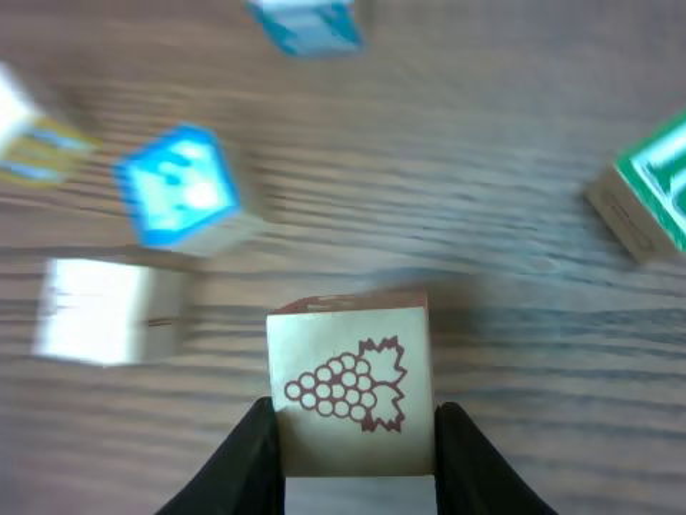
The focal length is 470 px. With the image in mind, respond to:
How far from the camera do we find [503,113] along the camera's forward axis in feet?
0.492

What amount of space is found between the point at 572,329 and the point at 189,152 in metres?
0.128

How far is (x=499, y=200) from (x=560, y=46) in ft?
0.184

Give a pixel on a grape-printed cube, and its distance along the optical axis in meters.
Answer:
[350, 385], 0.084 meters

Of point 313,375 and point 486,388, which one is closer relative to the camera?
point 313,375

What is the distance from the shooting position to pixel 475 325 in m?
0.144

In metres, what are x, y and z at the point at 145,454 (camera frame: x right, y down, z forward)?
(-0.070, 0.070, 0.168)

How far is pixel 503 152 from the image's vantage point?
148 millimetres

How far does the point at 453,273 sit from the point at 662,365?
0.218 feet

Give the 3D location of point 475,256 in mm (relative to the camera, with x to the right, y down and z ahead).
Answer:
(43, 0, 147)

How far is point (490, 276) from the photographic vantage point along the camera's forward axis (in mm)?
145

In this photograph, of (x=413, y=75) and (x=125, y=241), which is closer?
(x=413, y=75)

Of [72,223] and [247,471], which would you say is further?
[72,223]

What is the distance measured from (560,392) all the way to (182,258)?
136 mm

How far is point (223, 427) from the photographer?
0.162 meters

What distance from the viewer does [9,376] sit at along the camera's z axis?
187 mm

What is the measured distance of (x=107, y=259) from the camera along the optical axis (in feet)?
0.599

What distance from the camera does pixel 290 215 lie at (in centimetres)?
16.4
